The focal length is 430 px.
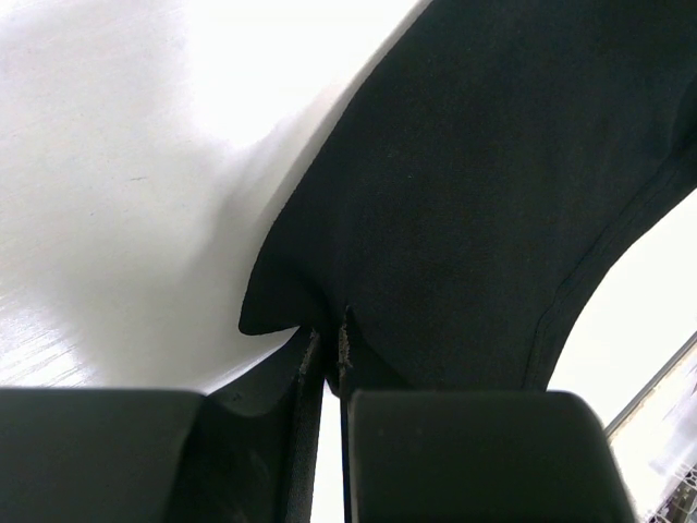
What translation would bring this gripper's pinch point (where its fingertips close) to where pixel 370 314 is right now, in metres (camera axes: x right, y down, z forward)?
(0.014, 0.001, 0.006)

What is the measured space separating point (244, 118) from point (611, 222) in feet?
0.666

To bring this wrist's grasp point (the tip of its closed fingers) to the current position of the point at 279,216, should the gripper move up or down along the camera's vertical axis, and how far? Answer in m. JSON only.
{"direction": "up", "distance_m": 0.031}

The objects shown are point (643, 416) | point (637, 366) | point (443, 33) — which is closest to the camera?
point (443, 33)

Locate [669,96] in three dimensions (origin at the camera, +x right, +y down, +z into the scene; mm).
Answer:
(157, -83, 208)

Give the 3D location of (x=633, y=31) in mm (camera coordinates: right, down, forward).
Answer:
(120, -99, 178)

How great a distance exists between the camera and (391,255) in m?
0.151

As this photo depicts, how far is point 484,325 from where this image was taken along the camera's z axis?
0.192 m

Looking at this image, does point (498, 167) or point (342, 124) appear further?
point (498, 167)

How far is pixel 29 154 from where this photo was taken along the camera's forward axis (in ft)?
0.288

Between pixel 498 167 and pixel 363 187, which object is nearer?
pixel 363 187

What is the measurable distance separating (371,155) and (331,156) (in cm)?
1.4

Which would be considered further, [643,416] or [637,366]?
[643,416]

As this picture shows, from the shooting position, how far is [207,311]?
124 mm

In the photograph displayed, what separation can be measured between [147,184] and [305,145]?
43mm

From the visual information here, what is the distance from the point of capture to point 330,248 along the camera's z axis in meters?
0.135

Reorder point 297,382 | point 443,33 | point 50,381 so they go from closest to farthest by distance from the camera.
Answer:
point 297,382 < point 50,381 < point 443,33

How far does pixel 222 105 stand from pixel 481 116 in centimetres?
9.2

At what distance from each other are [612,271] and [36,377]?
0.960 ft

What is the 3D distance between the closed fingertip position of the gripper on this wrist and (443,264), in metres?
0.049

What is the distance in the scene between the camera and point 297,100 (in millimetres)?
114

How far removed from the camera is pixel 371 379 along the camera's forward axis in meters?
0.085

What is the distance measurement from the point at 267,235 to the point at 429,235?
0.206 ft

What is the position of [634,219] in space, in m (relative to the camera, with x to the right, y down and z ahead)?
(0.157, -0.025, 0.232)

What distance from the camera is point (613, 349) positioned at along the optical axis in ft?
1.059

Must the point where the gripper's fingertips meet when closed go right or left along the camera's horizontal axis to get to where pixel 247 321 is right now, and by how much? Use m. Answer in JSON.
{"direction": "left", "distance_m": 0.025}

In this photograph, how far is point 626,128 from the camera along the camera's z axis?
0.201 m
